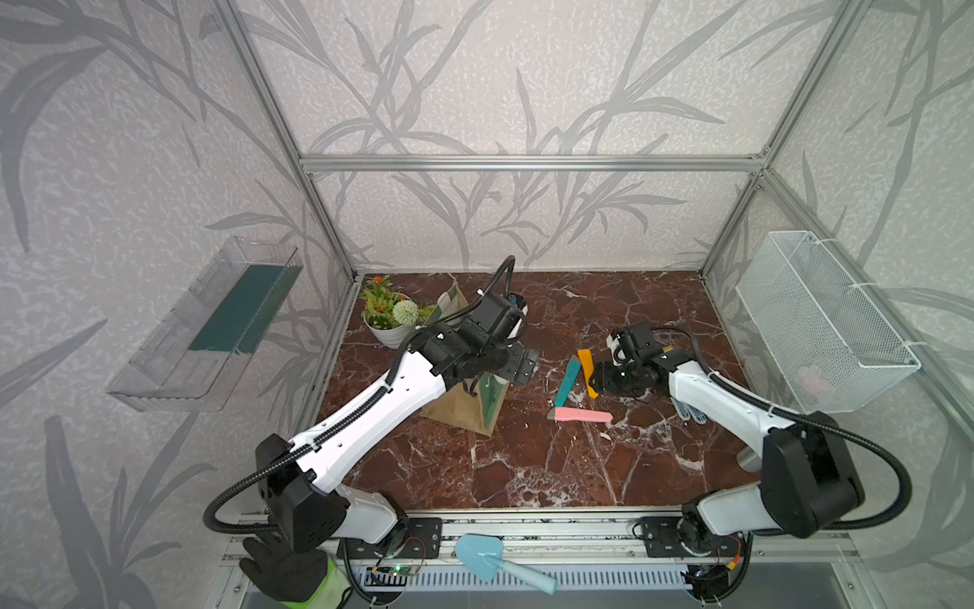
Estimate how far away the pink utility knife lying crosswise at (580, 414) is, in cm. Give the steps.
Edges: (548, 412), (612, 417)
True size ≈ 15.4 cm
Size in pixels = √((612 − 548)² + (417 − 412)²) = 64 px
Focal length ≈ 370 px
Depth = focal length × true size / size in pixels = 370 × 15.4 / 64 = 89.0 cm
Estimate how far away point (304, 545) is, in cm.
42.6
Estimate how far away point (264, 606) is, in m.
0.68
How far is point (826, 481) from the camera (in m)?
0.45
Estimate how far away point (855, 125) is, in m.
0.74
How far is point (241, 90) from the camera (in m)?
0.78
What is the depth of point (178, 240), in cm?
63.9
